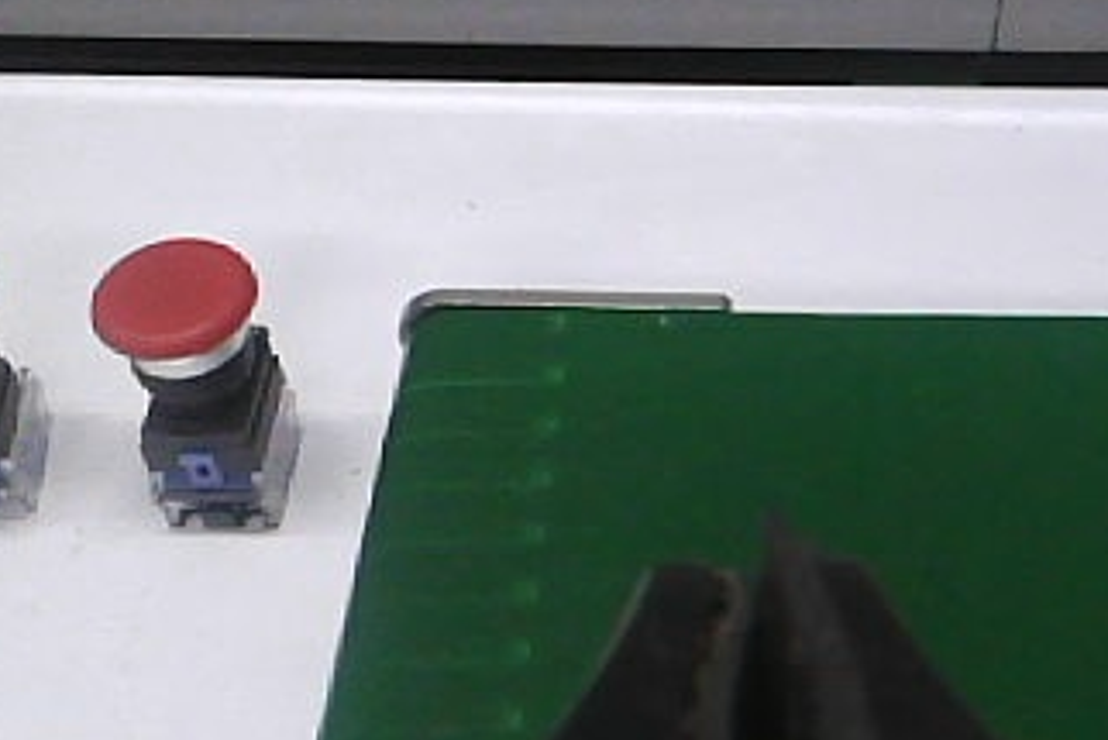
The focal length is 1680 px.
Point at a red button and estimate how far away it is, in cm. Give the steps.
Position in the image: (170, 301)
Opposite edges: (94, 299), (252, 299)
Size in pixels = 252 − 94 = 158 px
Physical size ≈ 3.7 cm
Distance from the camera = focal length × physical size / size in pixels = 1680 × 3.7 / 158 = 39.3 cm
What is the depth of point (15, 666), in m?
0.417
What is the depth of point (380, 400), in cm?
47.8
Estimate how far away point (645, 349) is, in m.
0.400
